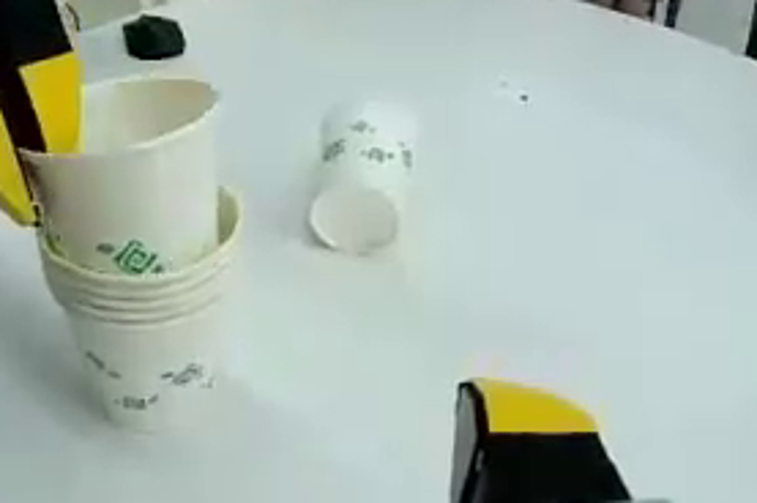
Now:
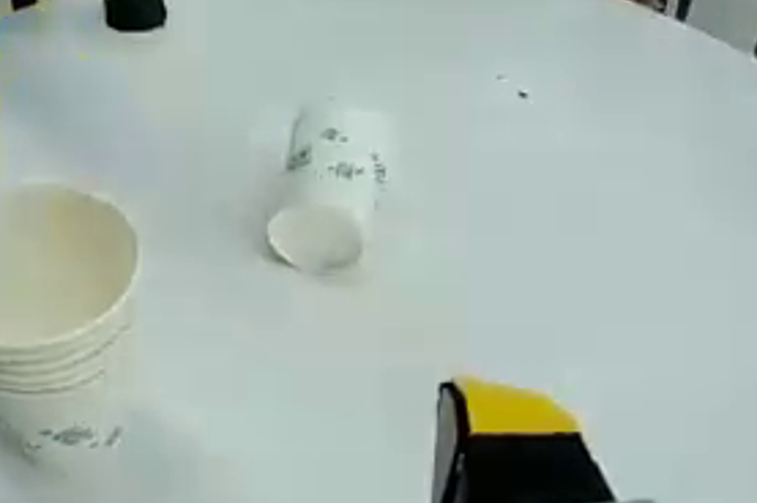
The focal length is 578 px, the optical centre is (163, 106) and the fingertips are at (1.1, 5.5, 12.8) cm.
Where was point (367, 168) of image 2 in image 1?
[397, 153]
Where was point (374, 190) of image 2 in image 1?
[404, 174]
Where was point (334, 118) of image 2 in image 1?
[362, 112]
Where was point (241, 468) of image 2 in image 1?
[308, 424]
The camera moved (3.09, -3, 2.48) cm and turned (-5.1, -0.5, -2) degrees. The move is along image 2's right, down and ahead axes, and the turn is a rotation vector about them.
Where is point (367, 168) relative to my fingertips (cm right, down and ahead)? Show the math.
In image 1: (397, 153)
Lens distortion: small
Corrected for the turn = (397, 153) rotated by (5.1, 0.5, 2) degrees = (401, 110)
Shift in y = 110 − 168 = -58 px
Pixels from centre = 110 − 106 = 4 px
Depth = (focal length × move down − pixels from centre × move ahead) / shift = (578 × (-3) − 4 × 2.48) / (-58) = (-1734 − 9.92) / (-58) = -1743.92 / (-58) = 30.1 cm
Right of the camera ≈ 11.1 cm
Down from the camera ≈ 3.4 cm
From the fingertips = (right, down, depth) − fingertips = (11.1, 3.4, 30.1) − (1.1, 5.5, 12.8) = (10.0, -2.1, 17.3) cm
Between the fingers? no
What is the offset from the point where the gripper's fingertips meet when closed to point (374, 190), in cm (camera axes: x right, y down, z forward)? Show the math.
In image 1: (404, 174)
Lens distortion: large, but it mostly cancels out here
Corrected for the turn = (404, 174) rotated by (5.1, 0.5, 2) degrees = (407, 131)
Shift in y = 131 − 190 = -59 px
Pixels from centre = 131 − 106 = 25 px
Depth = (focal length × move down − pixels from centre × move ahead) / shift = (578 × (-3) − 25 × 2.48) / (-59) = (-1734 − 62) / (-59) = -1796 / (-59) = 30.4 cm
Right of the camera ≈ 11.7 cm
Down from the camera ≈ 4.6 cm
From the fingertips = (right, down, depth) − fingertips = (11.7, 4.6, 30.4) − (1.1, 5.5, 12.8) = (10.6, -0.9, 17.6) cm
Between the fingers? no
